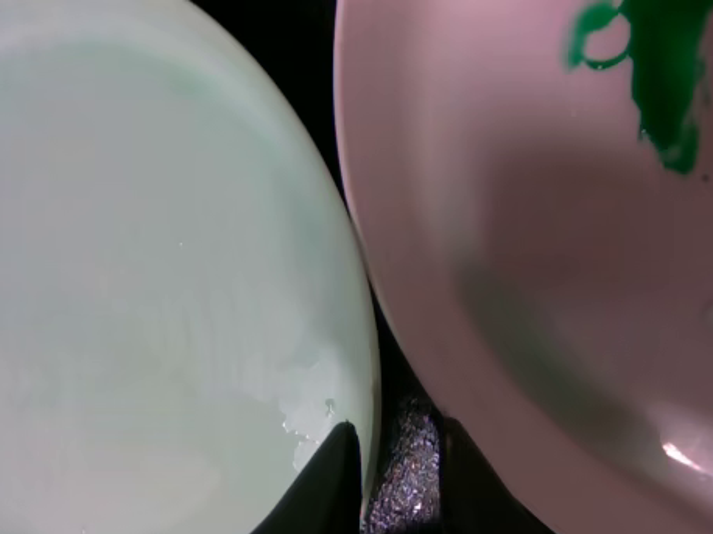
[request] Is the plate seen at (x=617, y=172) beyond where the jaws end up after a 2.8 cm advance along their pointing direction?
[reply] no
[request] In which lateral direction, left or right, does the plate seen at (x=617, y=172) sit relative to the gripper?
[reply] With the gripper as reference, the plate seen at (x=617, y=172) sits to the right.
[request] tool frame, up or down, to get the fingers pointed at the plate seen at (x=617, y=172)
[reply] In the end effector's frame, pointing straight at the plate seen at (x=617, y=172) requires the gripper to move up.
